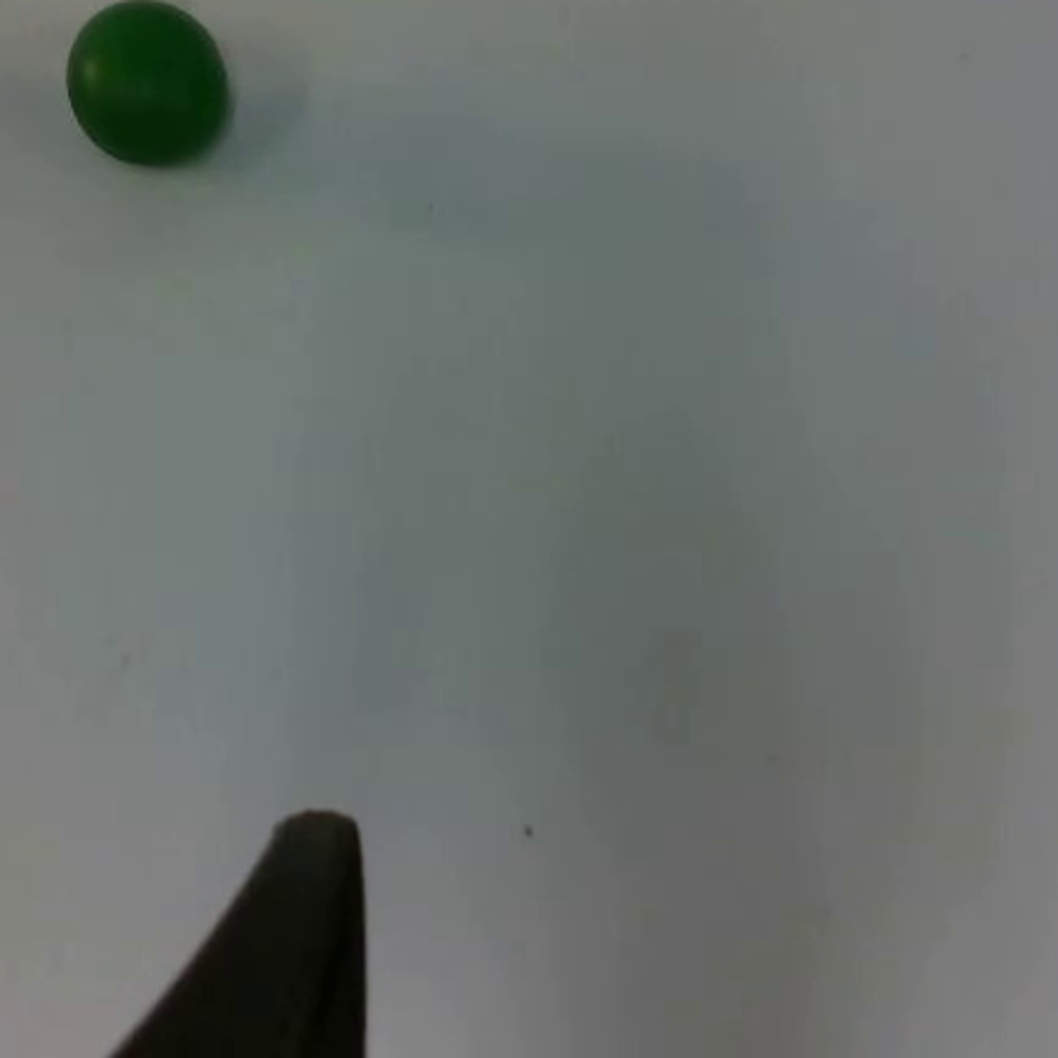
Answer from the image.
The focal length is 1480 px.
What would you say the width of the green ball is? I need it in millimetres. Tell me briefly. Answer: Around 44 mm, I'd say.
